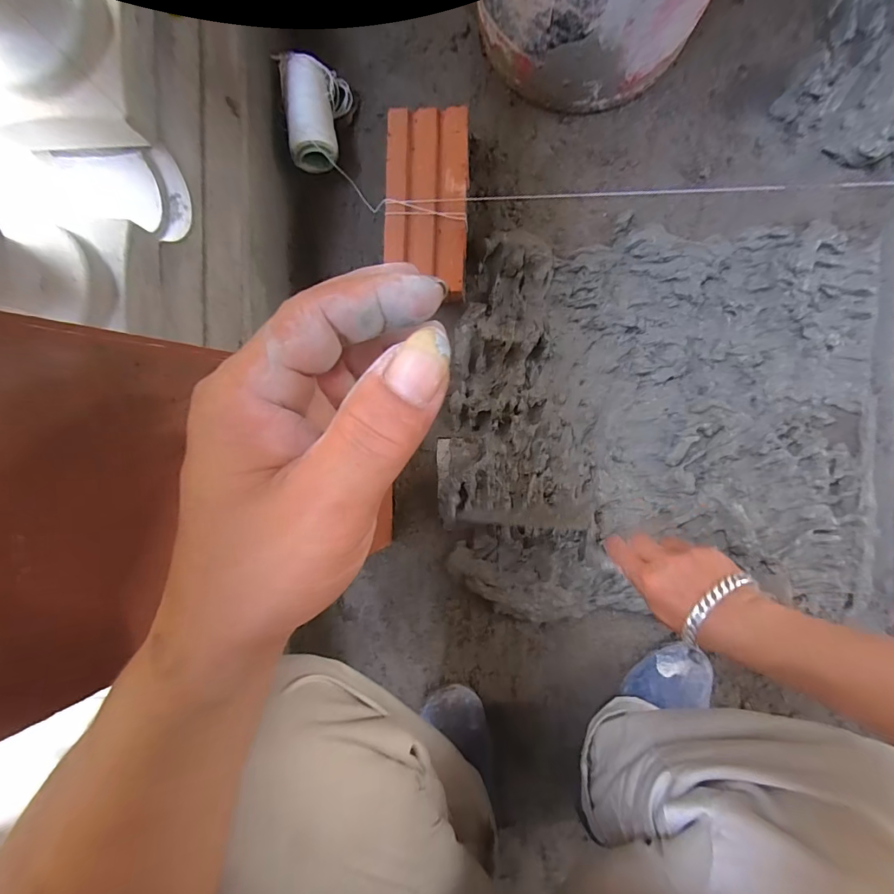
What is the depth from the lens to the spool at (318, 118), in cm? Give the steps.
Edges: (307, 54), (322, 173)
True size parallel to the image plane: about 14.6 cm
Size in the image = sqrt((322 - 307)^2 + (173 - 54)^2) = 120 px
Focal length: about 420 px
Depth = focal length * true size / size in the image = 420 * 14.6 / 120 = 51.1 cm
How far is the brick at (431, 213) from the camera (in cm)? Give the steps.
Edges: (458, 106), (453, 298)
True size parallel to the image plane: about 22.8 cm
Size in the image = sqrt((458 - 453)^2 + (298 - 106)^2) = 192 px
Depth = focal length * true size / size in the image = 420 * 22.8 / 192 = 49.9 cm
